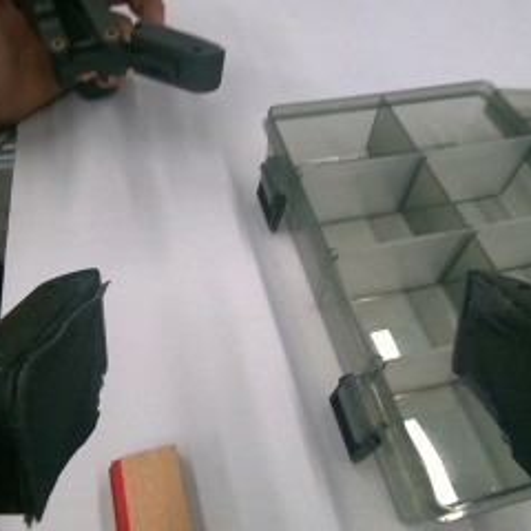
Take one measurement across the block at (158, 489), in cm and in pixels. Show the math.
Actual size: about 2.4 cm
Edge pixels: (114, 495), (184, 487)
Apparent size = sqrt((184 - 114)^2 + (495 - 487)^2) = 70 px
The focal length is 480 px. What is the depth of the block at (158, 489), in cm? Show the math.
Distance from the camera = focal length * actual size / apparent size = 480 * 2.4 / 70 = 16.5 cm
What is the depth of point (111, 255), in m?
0.24
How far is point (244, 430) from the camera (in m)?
0.19
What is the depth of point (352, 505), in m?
0.18
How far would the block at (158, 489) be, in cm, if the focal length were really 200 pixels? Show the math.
Distance from the camera = focal length * actual size / apparent size = 200 * 2.4 / 70 = 6.9 cm
